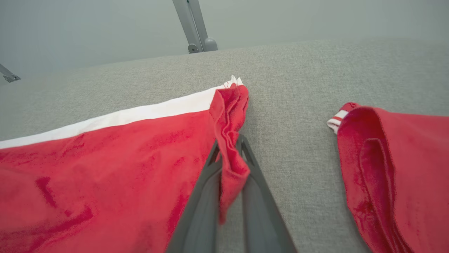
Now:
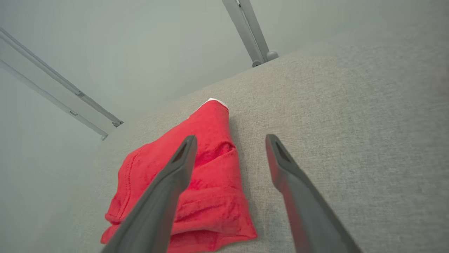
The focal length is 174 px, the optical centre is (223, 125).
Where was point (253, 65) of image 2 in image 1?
[189, 48]
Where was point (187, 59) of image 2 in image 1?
[108, 18]
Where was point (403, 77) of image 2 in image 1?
[286, 120]
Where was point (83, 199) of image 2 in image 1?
out of view
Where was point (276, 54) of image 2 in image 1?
[215, 43]
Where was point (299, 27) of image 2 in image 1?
[239, 21]
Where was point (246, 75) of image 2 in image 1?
[158, 64]
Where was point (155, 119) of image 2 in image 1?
[35, 93]
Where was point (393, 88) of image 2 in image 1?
[273, 130]
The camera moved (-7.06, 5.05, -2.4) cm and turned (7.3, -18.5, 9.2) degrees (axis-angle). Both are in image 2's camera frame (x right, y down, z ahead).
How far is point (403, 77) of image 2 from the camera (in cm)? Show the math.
Same point in image 1: (286, 120)
Lens distortion: too large to triangulate
Depth by eye ~ 17.1 cm
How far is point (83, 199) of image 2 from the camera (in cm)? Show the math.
Same point in image 1: out of view, so can't triangulate
Depth by eye ~ 38.1 cm
